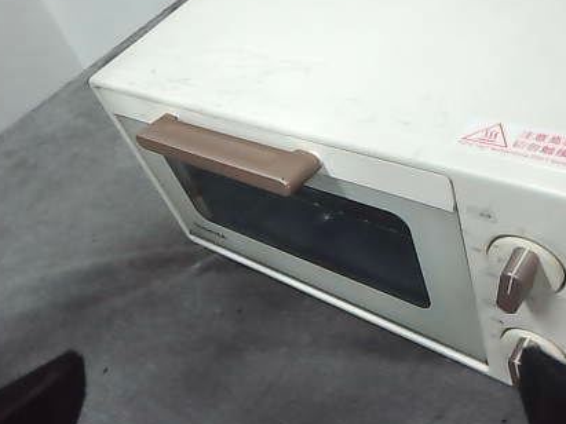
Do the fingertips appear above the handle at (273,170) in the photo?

no

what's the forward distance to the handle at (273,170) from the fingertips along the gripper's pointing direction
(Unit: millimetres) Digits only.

219

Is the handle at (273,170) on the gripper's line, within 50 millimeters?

yes

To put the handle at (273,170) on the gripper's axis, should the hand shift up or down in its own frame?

down

